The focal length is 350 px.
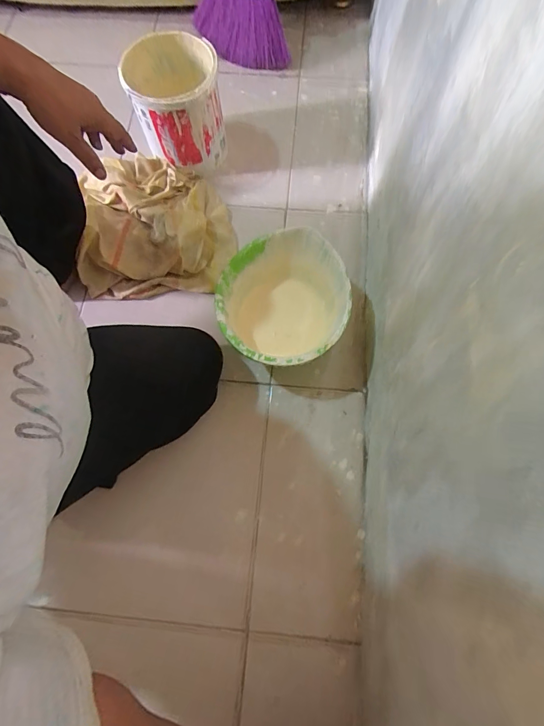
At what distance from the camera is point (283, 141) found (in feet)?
2.97

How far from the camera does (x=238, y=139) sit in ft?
3.06

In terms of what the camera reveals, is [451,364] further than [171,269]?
No

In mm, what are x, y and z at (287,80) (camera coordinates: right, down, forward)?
(42, -771, 964)

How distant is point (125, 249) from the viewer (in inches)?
29.80

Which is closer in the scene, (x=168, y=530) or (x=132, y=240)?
(x=168, y=530)

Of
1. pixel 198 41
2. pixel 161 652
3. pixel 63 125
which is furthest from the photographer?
pixel 198 41

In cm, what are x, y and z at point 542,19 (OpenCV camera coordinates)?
(19.5, -24.7, 25.5)

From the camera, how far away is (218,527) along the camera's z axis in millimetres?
621

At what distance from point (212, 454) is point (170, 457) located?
8.7 centimetres

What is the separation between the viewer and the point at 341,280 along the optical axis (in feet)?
2.16

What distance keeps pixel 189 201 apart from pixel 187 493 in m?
0.62

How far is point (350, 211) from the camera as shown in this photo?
2.624 ft

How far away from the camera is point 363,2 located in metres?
0.98

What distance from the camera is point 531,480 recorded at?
0.22m

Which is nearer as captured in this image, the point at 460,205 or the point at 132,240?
the point at 460,205

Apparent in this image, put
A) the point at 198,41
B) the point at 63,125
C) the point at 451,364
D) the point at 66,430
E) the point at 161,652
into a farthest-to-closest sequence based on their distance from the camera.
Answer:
the point at 198,41 > the point at 161,652 > the point at 63,125 > the point at 451,364 > the point at 66,430

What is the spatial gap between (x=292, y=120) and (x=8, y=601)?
103.6 cm

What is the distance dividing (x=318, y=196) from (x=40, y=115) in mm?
626

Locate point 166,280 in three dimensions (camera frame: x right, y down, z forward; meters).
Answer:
(-0.218, -0.170, 0.731)

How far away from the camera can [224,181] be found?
849 mm

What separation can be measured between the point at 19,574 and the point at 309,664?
20.77 inches

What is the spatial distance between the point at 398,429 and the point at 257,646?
0.41 metres
